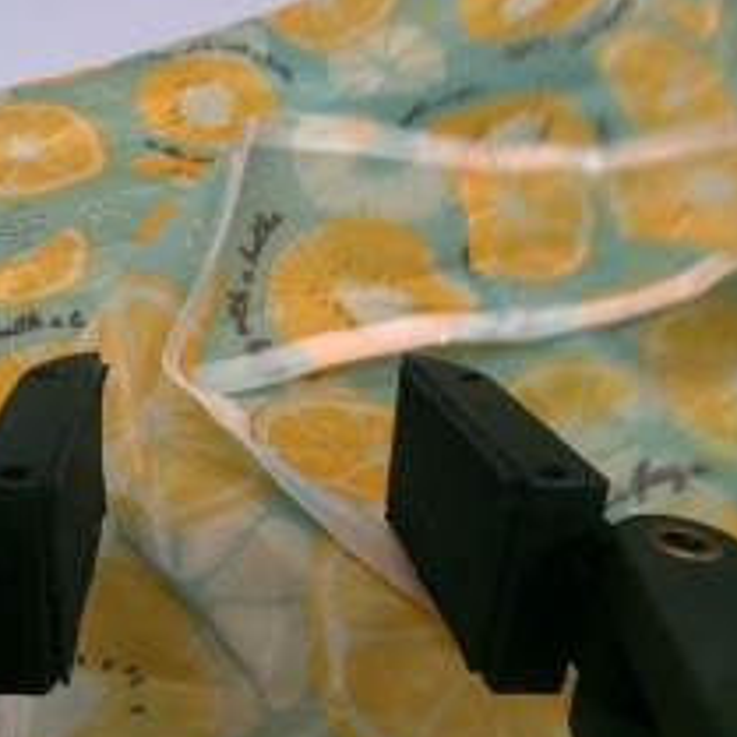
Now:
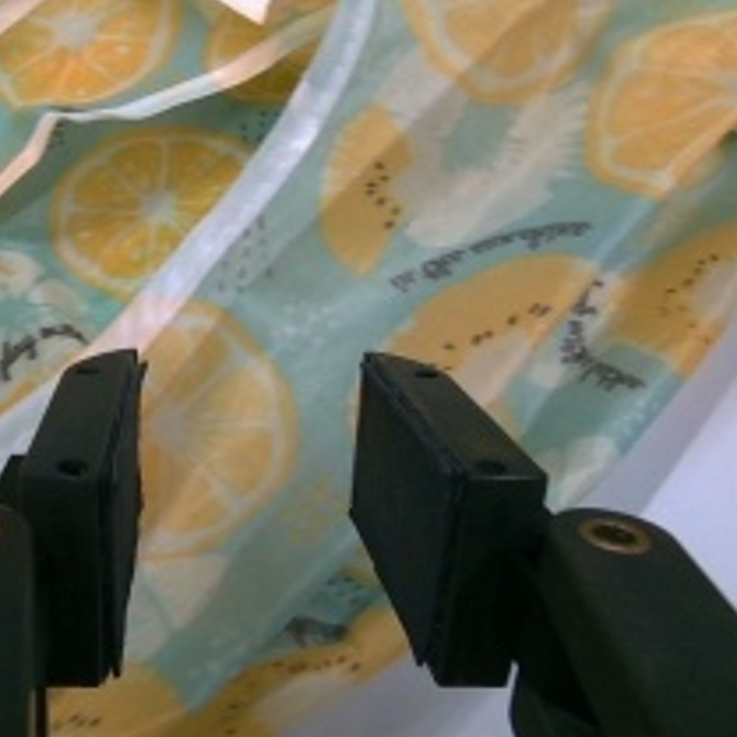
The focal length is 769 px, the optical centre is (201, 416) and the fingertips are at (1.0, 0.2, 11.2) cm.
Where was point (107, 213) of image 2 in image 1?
[697, 365]
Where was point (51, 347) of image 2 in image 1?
[702, 488]
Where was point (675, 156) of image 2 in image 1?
out of view
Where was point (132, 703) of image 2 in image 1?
out of view
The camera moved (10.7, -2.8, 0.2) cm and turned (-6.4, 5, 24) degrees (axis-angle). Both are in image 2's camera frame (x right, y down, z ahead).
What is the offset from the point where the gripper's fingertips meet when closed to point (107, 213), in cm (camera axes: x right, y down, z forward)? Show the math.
Same point in image 1: (697, 365)
Lens distortion: small
Without the rotation = (697, 365) rotated by (6.4, -5, -24) degrees = (542, 104)
Shift in x = 542 - 107 = 435 px
Pixels from centre = 542 - 201 = 341 px
Depth = (focal length * move right - pixels from centre * move ahead) / shift = (769 * 10.7 - 341 * 0.2) / 435 = (8228.3 - 68.2) / 435 = 8160.1 / 435 = 18.8 cm
Right of the camera = (x - centre x) * depth / focal length = (107 - 201) * 18.8 / 769 = -2.3 cm
Down from the camera = (y - centre y) * depth / focal length = (213 - 416) * 18.8 / 769 = -5.0 cm
Offset = (right, down, depth) - fingertips = (-2.3, -5.0, 18.8) - (1.0, 0.2, 11.2) = (-3.3, -5.2, 7.6) cm
Would the fingertips close on that exact spot? no
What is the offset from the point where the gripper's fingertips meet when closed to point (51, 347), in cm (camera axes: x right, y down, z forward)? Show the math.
Same point in image 1: (702, 488)
Lens distortion: small
Without the rotation = (702, 488) rotated by (6.4, -5, -24) degrees = (587, 215)
Shift in x = 587 - 51 = 536 px
Pixels from centre = 587 - 201 = 386 px
Depth = (focal length * move right - pixels from centre * move ahead) / shift = (769 * 10.7 - 386 * 0.2) / 536 = (8228.3 - 77.2) / 536 = 8151.1 / 536 = 15.2 cm
Right of the camera = (x - centre x) * depth / focal length = (51 - 201) * 15.2 / 769 = -3.0 cm
Down from the camera = (y - centre y) * depth / focal length = (347 - 416) * 15.2 / 769 = -1.4 cm
Offset = (right, down, depth) - fingertips = (-3.0, -1.4, 15.2) - (1.0, 0.2, 11.2) = (-4.0, -1.6, 4.0) cm
Would the fingertips close on that exact spot? no
